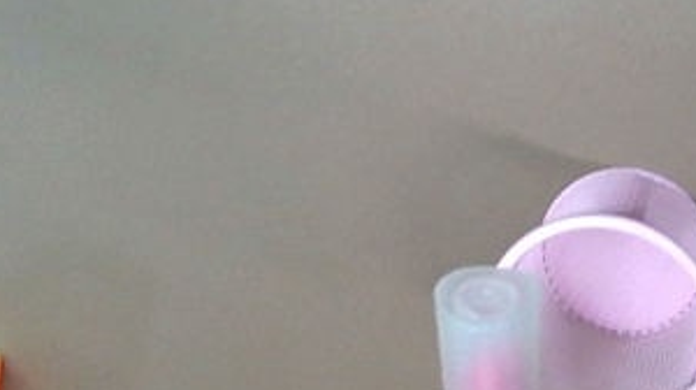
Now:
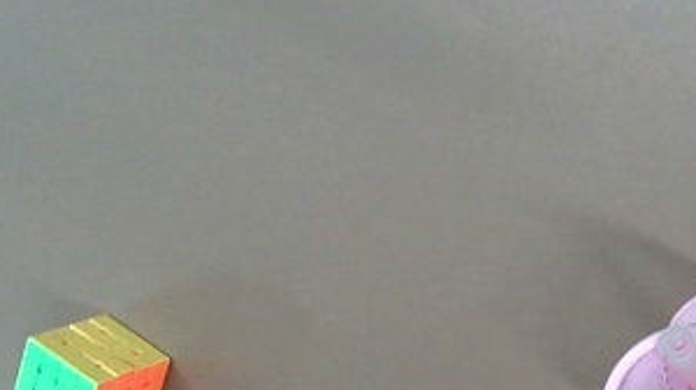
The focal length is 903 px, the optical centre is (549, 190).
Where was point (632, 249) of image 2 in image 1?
[491, 150]
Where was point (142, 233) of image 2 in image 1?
out of view
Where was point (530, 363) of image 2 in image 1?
[403, 288]
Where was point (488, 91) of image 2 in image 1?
[307, 1]
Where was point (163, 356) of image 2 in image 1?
out of view
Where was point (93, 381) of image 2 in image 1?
out of view
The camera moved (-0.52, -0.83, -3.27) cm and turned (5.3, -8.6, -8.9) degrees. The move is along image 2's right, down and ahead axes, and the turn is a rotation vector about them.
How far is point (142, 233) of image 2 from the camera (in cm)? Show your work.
Same point in image 1: out of view, so can't triangulate
Depth: about 56.9 cm
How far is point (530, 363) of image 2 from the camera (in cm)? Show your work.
Same point in image 1: (403, 288)
Lens distortion: small
With the camera's turn undone = (403, 288) rotated by (-5.3, 8.6, 8.9) degrees = (518, 358)
Disparity in x = 518 - 530 = -12 px
Pixels from centre = 518 - 549 = -31 px
Depth = (focal length * move right - pixels from centre * move ahead) / disparity = (903 * (-0.52) - (-31) * (-3.27)) / (-12) = (-469.56 - 101.37) / (-12) = -570.93 / (-12) = 47.6 cm
